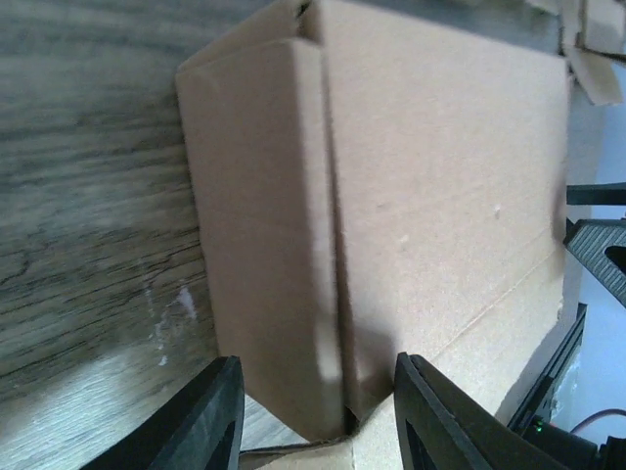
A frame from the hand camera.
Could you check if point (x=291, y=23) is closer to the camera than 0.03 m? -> No.
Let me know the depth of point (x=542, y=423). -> About 42.4 cm.
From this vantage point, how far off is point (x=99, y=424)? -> The depth is 10.1 cm.
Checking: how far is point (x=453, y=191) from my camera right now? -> 11.1 cm, roughly.
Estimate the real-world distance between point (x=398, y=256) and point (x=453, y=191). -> Close to 3.2 cm.
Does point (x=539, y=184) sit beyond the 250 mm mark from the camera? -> No.
